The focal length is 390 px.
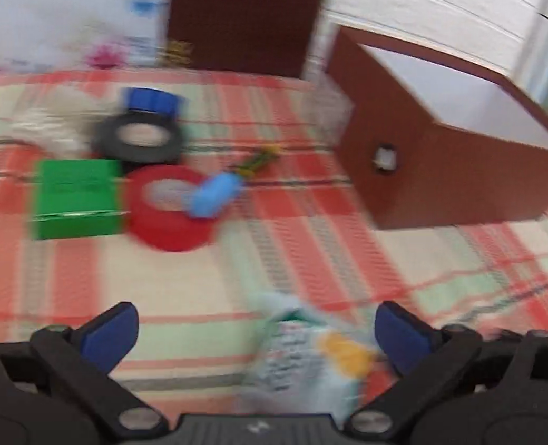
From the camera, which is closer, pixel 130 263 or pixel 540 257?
pixel 130 263

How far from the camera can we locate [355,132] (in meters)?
0.327

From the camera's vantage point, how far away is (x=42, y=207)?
21.2 cm

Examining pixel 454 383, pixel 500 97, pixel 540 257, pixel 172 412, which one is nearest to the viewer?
pixel 454 383

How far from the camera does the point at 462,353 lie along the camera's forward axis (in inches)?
3.21

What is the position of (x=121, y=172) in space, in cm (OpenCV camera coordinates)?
(-11.3, -3.7, 27.7)

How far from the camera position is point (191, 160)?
0.319 metres

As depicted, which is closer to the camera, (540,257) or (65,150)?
(65,150)

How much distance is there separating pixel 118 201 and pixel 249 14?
326mm

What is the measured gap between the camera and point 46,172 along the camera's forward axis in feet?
0.767

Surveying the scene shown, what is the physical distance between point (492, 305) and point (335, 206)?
154 millimetres

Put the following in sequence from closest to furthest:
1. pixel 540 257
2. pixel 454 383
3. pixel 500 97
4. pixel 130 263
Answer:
1. pixel 454 383
2. pixel 130 263
3. pixel 540 257
4. pixel 500 97

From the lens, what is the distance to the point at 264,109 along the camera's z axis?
0.405 metres

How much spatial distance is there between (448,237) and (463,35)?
45.2 centimetres

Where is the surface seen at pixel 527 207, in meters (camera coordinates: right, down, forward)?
(0.279, -0.015, 0.367)

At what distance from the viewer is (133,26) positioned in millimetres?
402

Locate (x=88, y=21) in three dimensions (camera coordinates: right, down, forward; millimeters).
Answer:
(-214, -234, 378)

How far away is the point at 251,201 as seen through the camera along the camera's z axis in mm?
296

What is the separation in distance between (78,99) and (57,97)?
0.019 meters

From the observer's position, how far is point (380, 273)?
272 mm

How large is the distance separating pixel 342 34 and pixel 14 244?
1.034ft

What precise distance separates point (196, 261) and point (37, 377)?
162 millimetres
